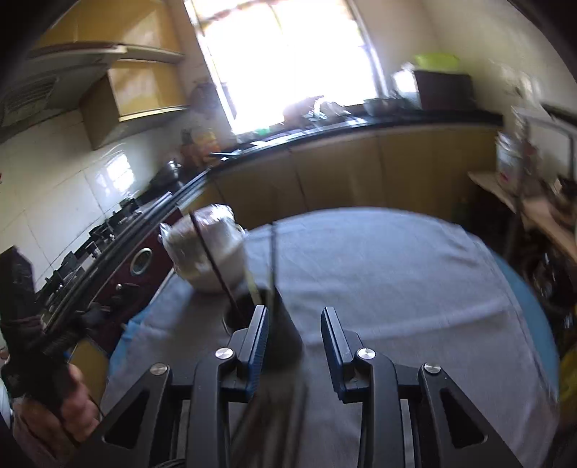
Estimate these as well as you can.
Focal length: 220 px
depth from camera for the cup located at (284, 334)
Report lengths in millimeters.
Close to 257 millimeters.
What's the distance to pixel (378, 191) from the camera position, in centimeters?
Looks like 104.3 centimeters.
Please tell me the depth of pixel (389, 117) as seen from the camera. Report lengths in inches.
Around 37.9 inches.
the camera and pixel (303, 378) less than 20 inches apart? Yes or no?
yes
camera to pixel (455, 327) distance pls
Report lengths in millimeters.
It's about 241 millimeters away.
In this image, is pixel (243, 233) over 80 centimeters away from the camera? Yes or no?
no
